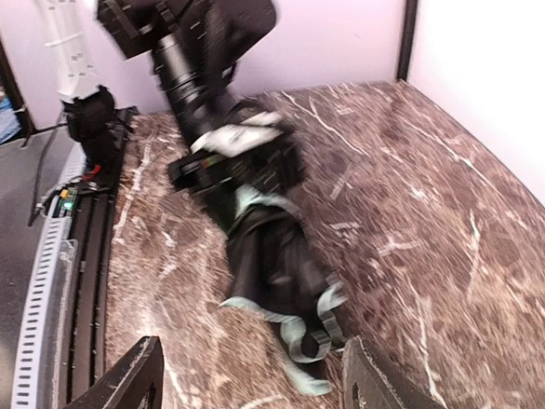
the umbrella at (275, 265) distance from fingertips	0.117 m
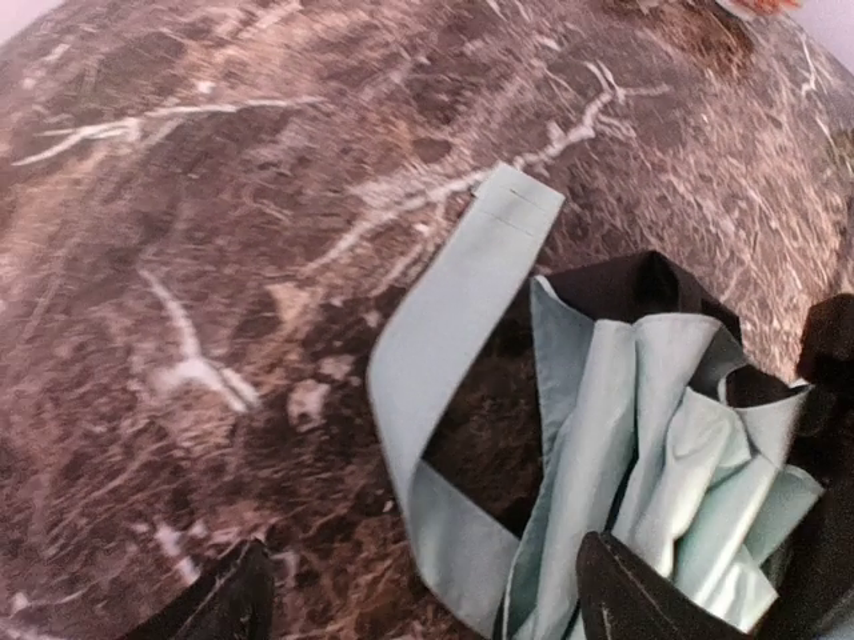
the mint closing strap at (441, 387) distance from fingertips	0.062 m
